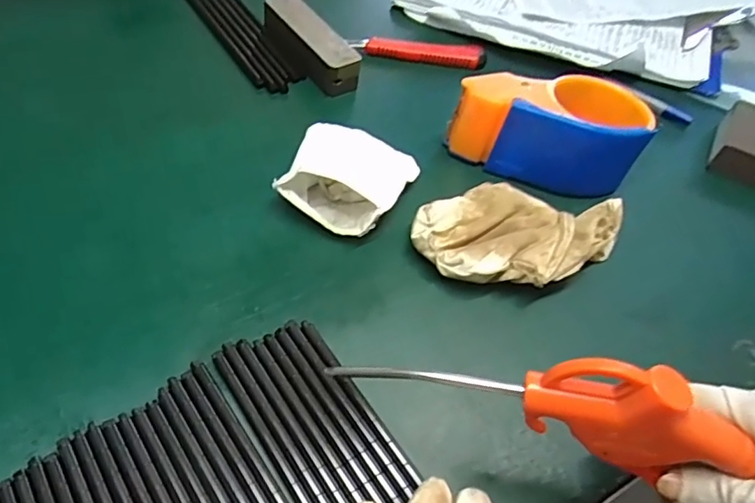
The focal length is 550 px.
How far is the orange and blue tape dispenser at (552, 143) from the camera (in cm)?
40.7
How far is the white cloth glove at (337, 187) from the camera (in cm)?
39.6
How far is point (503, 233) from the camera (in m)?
0.355
